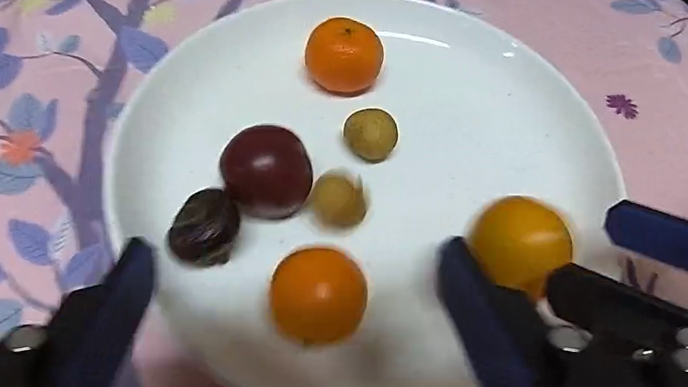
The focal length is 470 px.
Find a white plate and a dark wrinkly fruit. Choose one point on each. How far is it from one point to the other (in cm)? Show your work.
White plate: pixel (489, 118), depth ~ 26.1 cm
Dark wrinkly fruit: pixel (202, 231), depth ~ 18.2 cm
Offset across the image ~ 15.9 cm
Depth offset = 26.1 - 18.2 = 7.9 cm
Straight-line distance = sqrt(offset across the image**2 + depth offset**2) = sqrt(15.9**2 + 7.9**2) = 17.8 cm
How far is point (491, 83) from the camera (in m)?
0.27
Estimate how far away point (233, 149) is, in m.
0.20
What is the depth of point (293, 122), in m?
0.26
